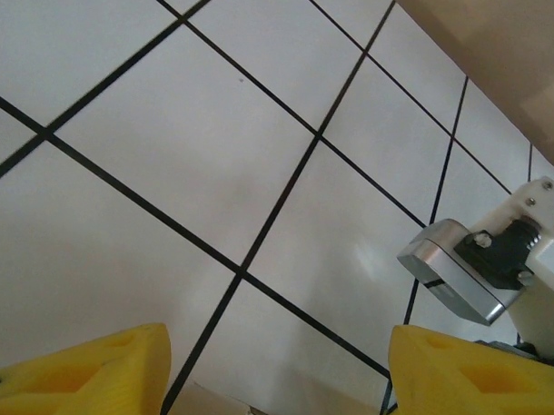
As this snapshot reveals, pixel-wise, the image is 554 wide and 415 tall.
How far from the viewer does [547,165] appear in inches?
14.48

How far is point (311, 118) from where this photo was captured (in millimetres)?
221

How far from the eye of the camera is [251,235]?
0.574 ft

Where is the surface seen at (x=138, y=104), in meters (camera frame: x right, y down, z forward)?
(-0.065, -0.048, 0.168)

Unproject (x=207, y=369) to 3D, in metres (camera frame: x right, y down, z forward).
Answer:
(-0.028, 0.066, 0.145)

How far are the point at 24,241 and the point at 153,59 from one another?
0.105 metres

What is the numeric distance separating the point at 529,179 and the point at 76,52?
1.235 ft

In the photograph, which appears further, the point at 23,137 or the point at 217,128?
the point at 217,128

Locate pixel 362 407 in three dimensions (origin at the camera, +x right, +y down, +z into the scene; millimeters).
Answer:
(42, 98, 174)

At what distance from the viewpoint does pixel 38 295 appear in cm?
12.5

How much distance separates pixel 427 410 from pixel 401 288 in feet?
0.482

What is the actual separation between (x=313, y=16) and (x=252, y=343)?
0.222 meters

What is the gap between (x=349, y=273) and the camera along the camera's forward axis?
0.646 feet

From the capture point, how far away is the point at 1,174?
5.19 inches

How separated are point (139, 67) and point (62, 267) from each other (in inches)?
3.97

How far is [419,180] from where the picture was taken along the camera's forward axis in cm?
25.4

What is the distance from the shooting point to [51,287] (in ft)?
0.420

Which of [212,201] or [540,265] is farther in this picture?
[212,201]

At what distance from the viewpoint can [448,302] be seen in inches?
6.11

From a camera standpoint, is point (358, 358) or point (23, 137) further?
point (358, 358)

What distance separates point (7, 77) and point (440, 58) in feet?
1.077
